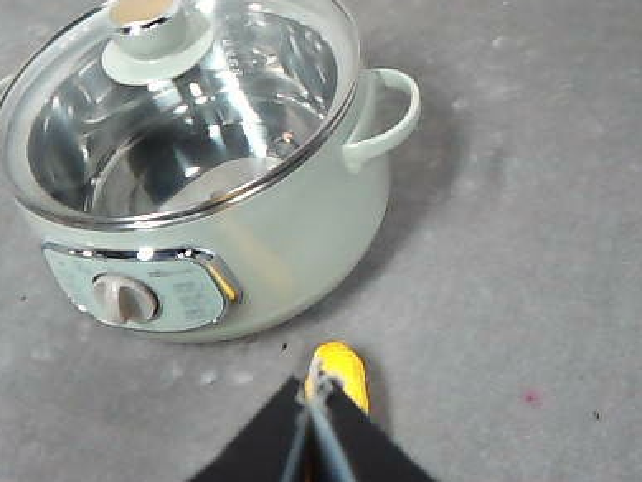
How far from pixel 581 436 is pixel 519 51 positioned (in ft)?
1.128

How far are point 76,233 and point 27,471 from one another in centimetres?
16.8

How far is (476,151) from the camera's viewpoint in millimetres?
568

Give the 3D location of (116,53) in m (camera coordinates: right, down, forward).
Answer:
(-0.121, -0.111, 0.442)

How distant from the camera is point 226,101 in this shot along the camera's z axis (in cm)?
56.1

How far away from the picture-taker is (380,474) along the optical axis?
93 mm

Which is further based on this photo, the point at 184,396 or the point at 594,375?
the point at 184,396

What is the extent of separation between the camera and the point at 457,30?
0.664 meters

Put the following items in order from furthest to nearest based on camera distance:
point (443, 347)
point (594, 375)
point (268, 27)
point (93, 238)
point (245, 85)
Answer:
point (245, 85)
point (268, 27)
point (443, 347)
point (594, 375)
point (93, 238)

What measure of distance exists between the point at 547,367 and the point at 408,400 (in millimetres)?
85

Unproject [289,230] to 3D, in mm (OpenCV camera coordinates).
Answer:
(-18, -6, 424)

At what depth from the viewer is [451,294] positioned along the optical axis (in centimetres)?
49.1

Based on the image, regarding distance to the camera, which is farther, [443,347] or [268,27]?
[268,27]

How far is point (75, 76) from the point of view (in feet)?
1.695

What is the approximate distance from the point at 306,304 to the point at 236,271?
0.225 feet

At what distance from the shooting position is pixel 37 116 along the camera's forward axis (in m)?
0.498

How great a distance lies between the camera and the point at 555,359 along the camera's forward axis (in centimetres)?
44.7

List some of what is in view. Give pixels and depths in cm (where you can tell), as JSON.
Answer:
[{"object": "corn", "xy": [339, 368]}, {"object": "pot", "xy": [287, 241], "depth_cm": 43.0}]
